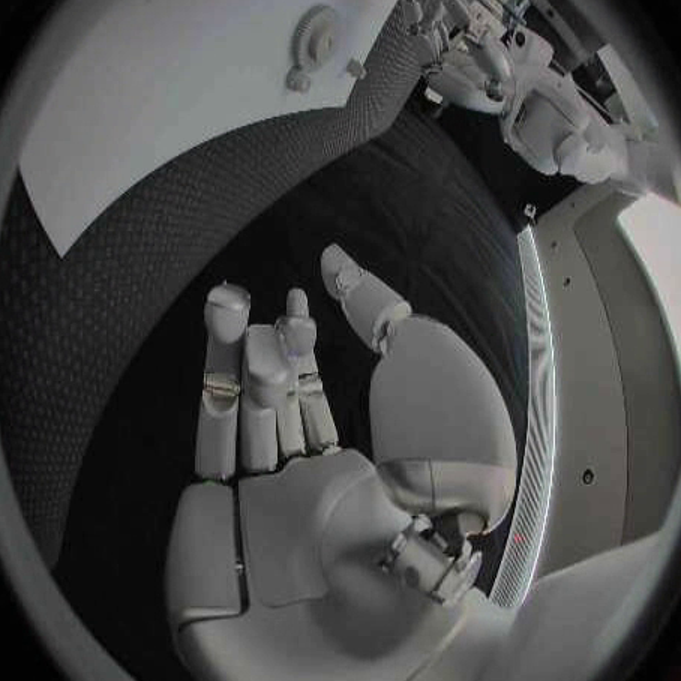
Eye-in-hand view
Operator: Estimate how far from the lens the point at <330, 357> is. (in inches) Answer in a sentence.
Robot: Relative to the camera, the point at <330, 357> sits at a depth of 22.6 in.
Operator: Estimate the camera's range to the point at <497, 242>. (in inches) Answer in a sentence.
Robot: Seen from the camera, the point at <497, 242> lies at a depth of 47.2 in.
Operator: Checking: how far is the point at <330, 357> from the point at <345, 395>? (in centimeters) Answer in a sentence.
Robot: distance from the point at <330, 357> to the point at <345, 395> is roughly 9.5 cm
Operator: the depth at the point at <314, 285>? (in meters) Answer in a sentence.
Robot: The z-distance from the camera to the point at <314, 285> is 0.615 m.
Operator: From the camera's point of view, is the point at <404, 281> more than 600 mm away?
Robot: Yep.
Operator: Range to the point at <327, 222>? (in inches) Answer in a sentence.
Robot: The estimated depth of the point at <327, 222> from the camera is 27.4 in.
